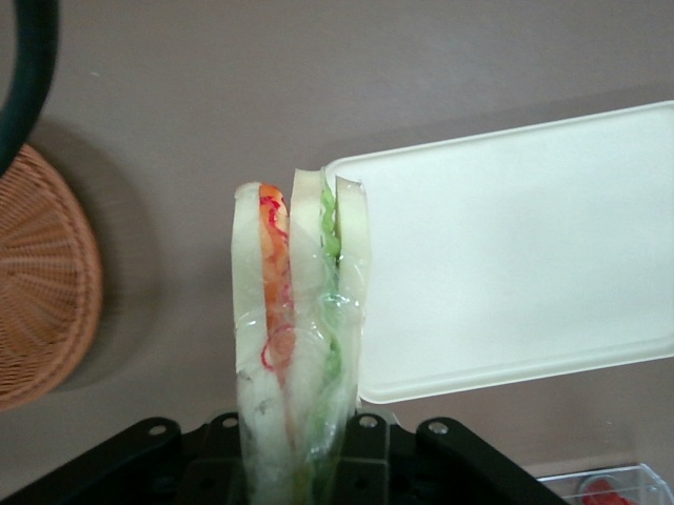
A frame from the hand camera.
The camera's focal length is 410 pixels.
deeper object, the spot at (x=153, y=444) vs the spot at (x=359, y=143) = spot at (x=359, y=143)
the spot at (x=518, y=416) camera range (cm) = 46
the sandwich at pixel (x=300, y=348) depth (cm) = 11
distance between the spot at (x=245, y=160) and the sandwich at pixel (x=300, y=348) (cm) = 32
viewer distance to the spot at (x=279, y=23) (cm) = 38
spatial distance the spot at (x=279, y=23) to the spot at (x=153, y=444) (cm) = 38
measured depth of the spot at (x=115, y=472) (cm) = 9
